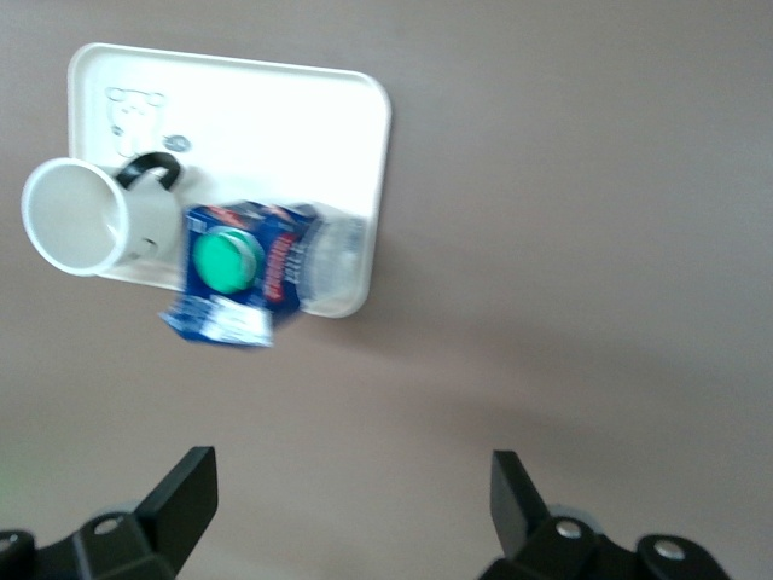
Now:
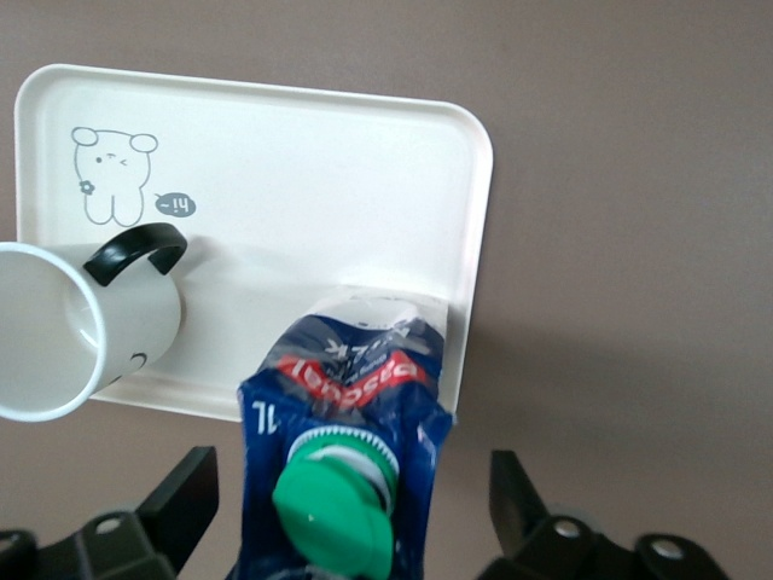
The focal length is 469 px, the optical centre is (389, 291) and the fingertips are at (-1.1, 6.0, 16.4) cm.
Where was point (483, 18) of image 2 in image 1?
[384, 11]
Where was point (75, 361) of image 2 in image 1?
[102, 243]
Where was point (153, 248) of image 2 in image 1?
[159, 169]
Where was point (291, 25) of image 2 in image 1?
[254, 16]
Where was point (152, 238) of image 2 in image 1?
[158, 162]
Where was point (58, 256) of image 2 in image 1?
[99, 168]
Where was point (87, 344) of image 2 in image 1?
[111, 234]
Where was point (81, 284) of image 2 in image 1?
[112, 186]
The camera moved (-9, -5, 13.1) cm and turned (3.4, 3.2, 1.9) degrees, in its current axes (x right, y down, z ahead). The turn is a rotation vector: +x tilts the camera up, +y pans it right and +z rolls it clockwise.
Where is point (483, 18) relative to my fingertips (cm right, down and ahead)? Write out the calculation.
In image 1: (384, 11)
Lens distortion: small
Corrected for the turn = (384, 11) rotated by (-3.4, -3.2, -1.9) degrees = (350, 48)
Parallax in x = 350 - 483 = -133 px
Pixels from centre = 350 - 389 = -39 px
Depth = (focal length × move right - pixels from centre × move ahead) / parallax = (469 × (-9) - (-39) × 13.1) / (-133) = (-4221 - (-510.9)) / (-133) = -3710.1 / (-133) = 27.9 cm
Right of the camera ≈ 5.7 cm
Down from the camera ≈ -16.4 cm
Offset = (right, down, depth) - fingertips = (5.7, -16.4, 27.9) - (-1.1, 6.0, 16.4) = (6.8, -22.4, 11.5) cm
Would closing now pinch that exact spot? no
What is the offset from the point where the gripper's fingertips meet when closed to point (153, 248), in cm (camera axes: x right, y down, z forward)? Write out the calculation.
In image 1: (159, 169)
Lens distortion: small
Corrected for the turn = (159, 169) rotated by (-3.4, -3.2, -1.9) degrees = (125, 203)
Parallax in y = 203 - 248 = -45 px
Pixels from centre = 203 - 291 = -88 px
Depth = (focal length × move down - pixels from centre × move ahead) / parallax = (469 × (-5) - (-88) × 13.1) / (-45) = (-2345 - (-1152.8)) / (-45) = -1192.2 / (-45) = 26.5 cm
Right of the camera = (x - centre x) × depth / focal length = (153 - 389) × 26.5 / 469 = -13.3 cm
Down from the camera = (y - centre y) × depth / focal length = (248 - 291) × 26.5 / 469 = -2.4 cm
Offset = (right, down, depth) - fingertips = (-13.3, -2.4, 26.5) - (-1.1, 6.0, 16.4) = (-12.2, -8.4, 10.1) cm
Would closing now pinch that exact spot? no
